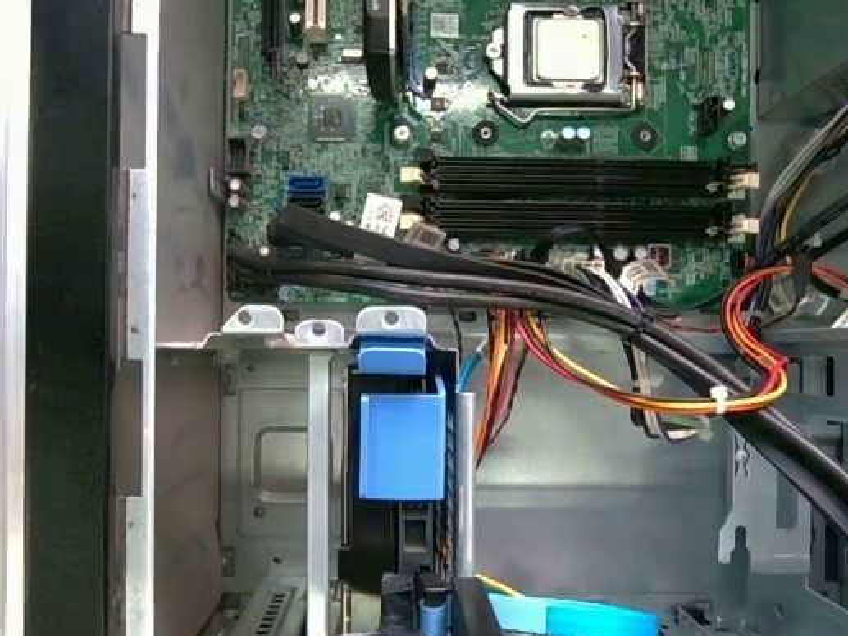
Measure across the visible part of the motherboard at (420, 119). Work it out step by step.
Physical size ≈ 24.3 cm
Endpoints: (230, 115), (749, 126)
Size in the image = √((749 − 230)² + (126 − 115)²) = 519 px
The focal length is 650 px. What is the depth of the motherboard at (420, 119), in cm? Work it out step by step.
Depth = focal length × physical size / size in the image = 650 × 24.3 / 519 = 30.4 cm
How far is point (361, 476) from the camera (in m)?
0.159
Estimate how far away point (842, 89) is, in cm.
27.6
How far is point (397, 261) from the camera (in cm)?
23.2
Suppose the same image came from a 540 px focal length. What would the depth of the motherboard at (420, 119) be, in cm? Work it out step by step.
Depth = focal length × physical size / size in the image = 540 × 24.3 / 519 = 25.3 cm
